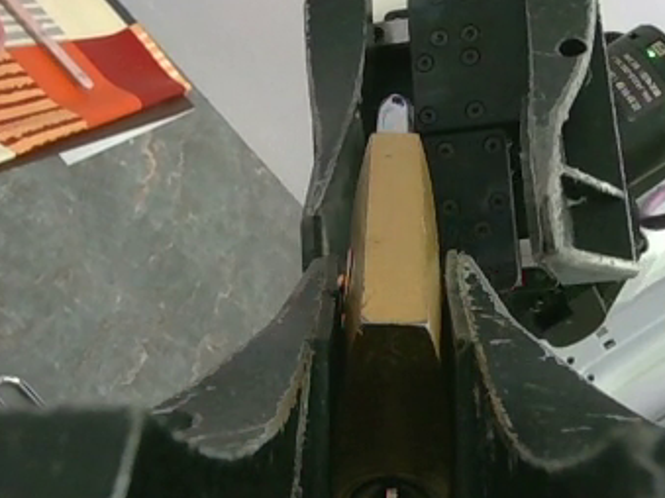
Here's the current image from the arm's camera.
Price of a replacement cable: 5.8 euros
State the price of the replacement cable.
The replacement cable costs 5.8 euros.

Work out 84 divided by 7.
It is 12

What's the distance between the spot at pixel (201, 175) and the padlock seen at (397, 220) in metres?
0.621 m.

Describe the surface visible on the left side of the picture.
It is a grey, marbled surface with faint lighter and brownish veins.

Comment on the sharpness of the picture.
The picture is somewhat soft and low in detail, with the nearest parts at the bottom blurred.

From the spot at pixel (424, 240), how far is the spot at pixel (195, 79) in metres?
0.791 m.

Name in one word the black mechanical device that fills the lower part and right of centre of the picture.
Gripper

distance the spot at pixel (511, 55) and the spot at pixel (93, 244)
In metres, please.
0.383 m.

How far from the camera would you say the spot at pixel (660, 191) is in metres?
0.373 m.

